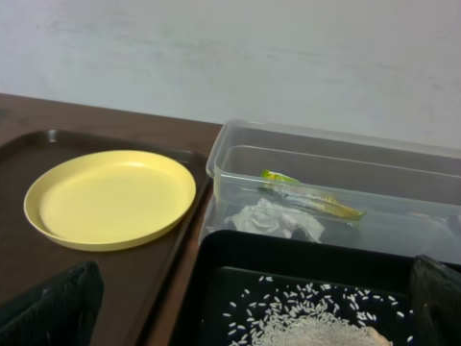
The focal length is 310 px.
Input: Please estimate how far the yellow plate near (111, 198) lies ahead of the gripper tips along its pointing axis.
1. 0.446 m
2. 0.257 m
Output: 2
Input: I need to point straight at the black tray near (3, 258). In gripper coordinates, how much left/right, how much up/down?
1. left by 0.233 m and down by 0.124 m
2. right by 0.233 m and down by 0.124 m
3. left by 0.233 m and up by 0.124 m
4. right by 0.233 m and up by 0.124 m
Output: 1
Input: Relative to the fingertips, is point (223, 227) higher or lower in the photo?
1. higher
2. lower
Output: 1
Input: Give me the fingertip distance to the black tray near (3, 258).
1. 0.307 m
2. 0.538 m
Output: 1
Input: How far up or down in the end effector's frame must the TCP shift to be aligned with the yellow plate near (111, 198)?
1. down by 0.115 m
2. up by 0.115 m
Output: 1
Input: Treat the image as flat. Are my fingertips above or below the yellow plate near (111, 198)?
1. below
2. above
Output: 1
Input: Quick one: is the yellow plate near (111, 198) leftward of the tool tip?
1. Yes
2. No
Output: 1
